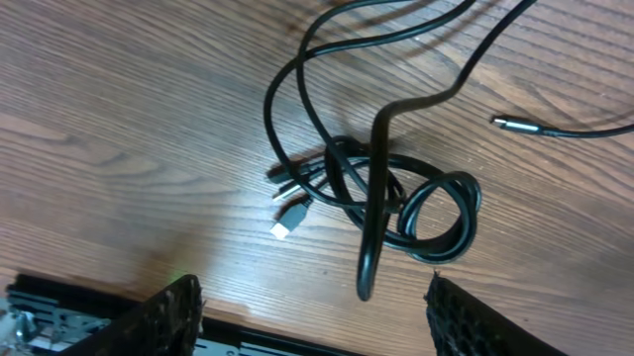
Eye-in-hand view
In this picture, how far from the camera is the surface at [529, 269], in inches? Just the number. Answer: 12.6
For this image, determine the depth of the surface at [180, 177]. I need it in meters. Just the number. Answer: 0.268
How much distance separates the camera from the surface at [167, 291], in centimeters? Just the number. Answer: 8.0
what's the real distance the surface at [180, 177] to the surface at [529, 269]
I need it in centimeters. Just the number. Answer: 34.2
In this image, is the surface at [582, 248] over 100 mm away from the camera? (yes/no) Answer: Yes
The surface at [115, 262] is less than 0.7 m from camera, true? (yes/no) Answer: Yes
